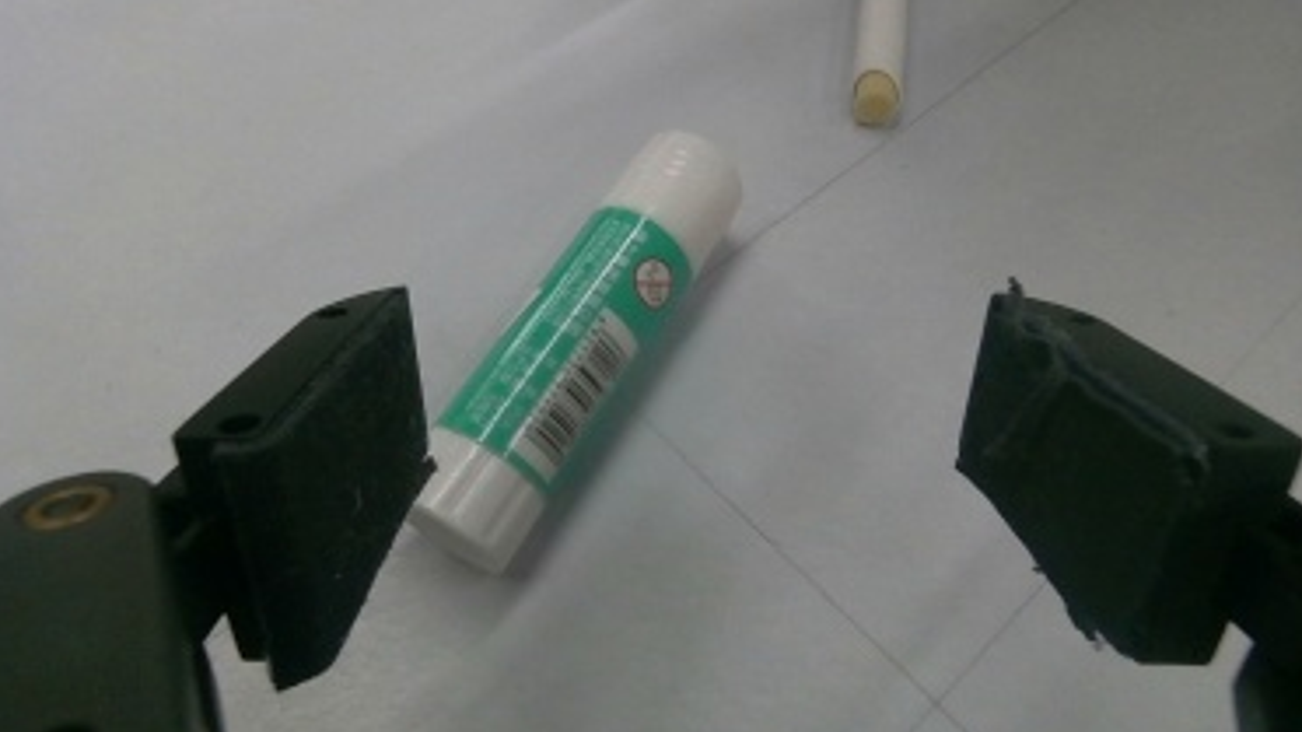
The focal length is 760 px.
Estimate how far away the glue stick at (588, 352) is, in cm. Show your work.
True size ≈ 2.3 cm
Opposite edges: (522, 310), (625, 377)
Apparent size = √((625 - 522)² + (377 - 310)²) = 123 px
Distance from the camera = focal length · true size / apparent size = 760 · 2.3 / 123 = 14.2 cm
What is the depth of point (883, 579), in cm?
13.7
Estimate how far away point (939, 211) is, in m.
0.18
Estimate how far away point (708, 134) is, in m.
0.20
